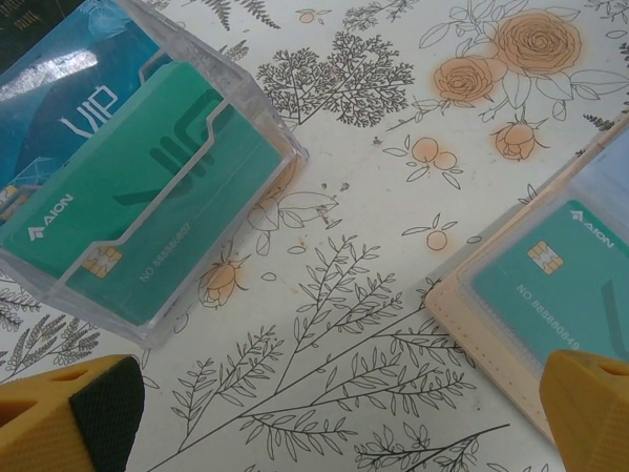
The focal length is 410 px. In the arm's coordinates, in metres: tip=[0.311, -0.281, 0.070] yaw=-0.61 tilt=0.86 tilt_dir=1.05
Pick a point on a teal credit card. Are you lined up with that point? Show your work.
Teal credit card: at (570, 287)
Where the gripper would land if lowered straight down: (358, 384)
Error right in the image ≈ 0.077 m
Error up in the image ≈ 0.031 m
Image right, in the arm's axes = (cos(yaw), sin(yaw)) = (cos(-0.61), sin(-0.61)) = (0.820, -0.573)
Image up, in the arm's axes = (-sin(yaw), cos(yaw)) = (0.573, 0.820)
Move = error right × image right + error up × image up = 0.077 × (0.820, -0.573) + 0.031 × (0.573, 0.820) = (0.081, -0.019) m
New position = tip + move = (0.311, -0.281) + (0.081, -0.019) = (0.392, -0.300) m
Distance to move = √(0.081² + (-0.019)²) = 0.083 m
Lined up (within 0.02 m)? 0.083 ≥ 0.02, so no
